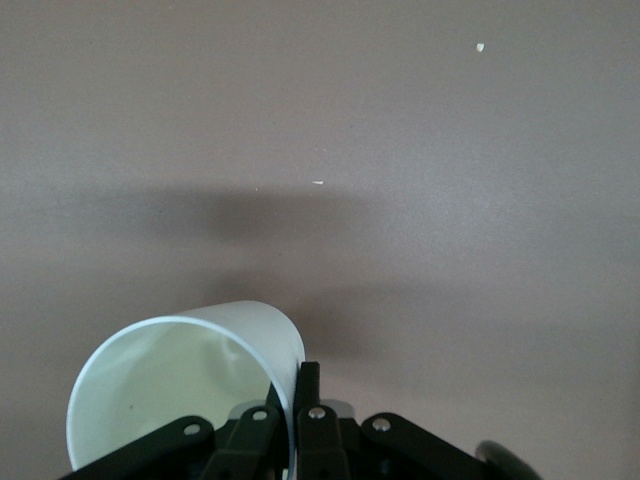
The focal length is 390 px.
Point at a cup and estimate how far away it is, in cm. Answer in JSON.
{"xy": [207, 360], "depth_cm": 19.3}
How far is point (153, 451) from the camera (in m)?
0.100
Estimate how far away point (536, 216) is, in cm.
23.4
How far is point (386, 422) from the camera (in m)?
0.109
